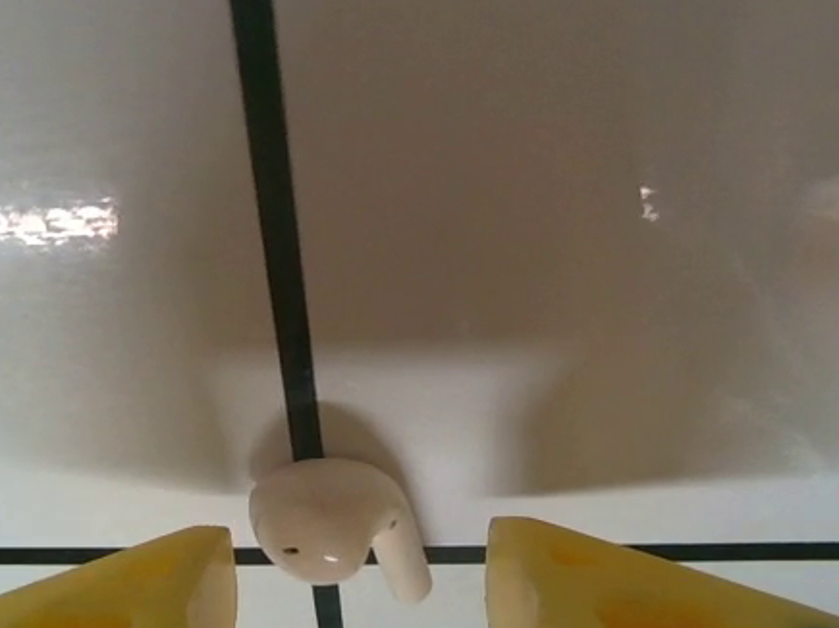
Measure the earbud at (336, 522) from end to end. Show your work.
Physical size: about 2.4 cm
Edge pixels: (251, 505), (421, 539)
Size in pixels = sqrt((421 - 251)^2 + (539 - 505)^2) = 173 px
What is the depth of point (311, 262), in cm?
8.2
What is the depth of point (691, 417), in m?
0.092
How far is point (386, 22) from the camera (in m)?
0.068
